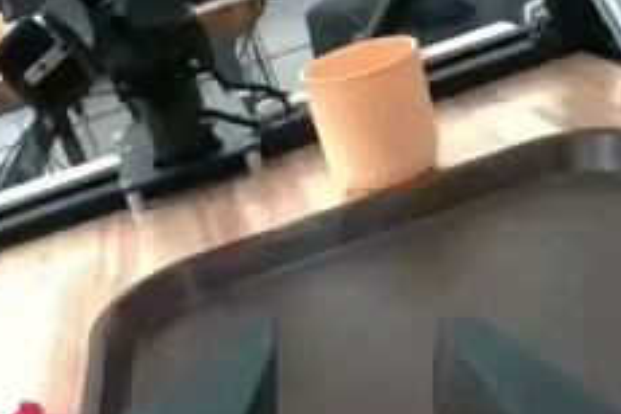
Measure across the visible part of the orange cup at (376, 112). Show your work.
Real size ≈ 7.9 cm
Edge pixels: (319, 127), (429, 100)
Size in the image = √((429 − 319)² + (127 − 100)²) = 113 px
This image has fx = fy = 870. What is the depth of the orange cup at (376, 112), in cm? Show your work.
Distance = focal length × real size / size in the image = 870 × 7.9 / 113 = 60.8 cm
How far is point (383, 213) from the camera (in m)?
0.557
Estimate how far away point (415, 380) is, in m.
0.404
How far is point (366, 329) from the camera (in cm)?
45.6
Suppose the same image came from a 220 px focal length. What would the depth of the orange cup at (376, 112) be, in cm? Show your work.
Distance = focal length × real size / size in the image = 220 × 7.9 / 113 = 15.4 cm
